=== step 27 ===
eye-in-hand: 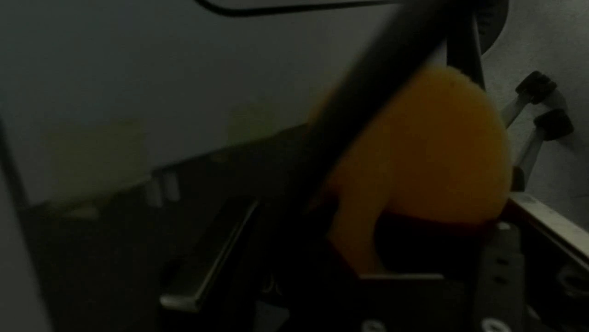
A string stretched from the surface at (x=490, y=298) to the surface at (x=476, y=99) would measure 6.7 cm.
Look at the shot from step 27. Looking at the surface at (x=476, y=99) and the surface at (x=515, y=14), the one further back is the surface at (x=515, y=14).
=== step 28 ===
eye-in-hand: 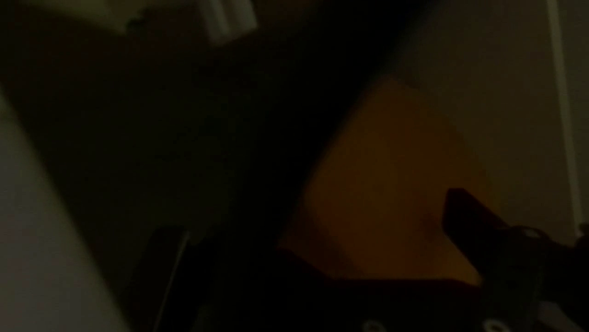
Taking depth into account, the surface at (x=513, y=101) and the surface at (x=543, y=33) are 3.0 cm apart.
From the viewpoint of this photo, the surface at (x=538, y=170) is 16.3 cm away.
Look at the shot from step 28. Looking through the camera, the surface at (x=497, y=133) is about 17.0 cm away.
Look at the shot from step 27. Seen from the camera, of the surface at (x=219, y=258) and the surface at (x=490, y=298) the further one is the surface at (x=219, y=258).
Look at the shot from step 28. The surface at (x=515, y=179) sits 17.1 cm from the camera.
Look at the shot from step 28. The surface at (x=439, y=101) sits 18.5 cm from the camera.
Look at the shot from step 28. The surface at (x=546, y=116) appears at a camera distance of 15.3 cm.
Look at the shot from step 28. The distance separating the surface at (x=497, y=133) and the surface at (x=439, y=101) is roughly 3.3 cm.
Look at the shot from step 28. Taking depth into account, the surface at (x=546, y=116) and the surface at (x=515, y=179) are 3.4 cm apart.
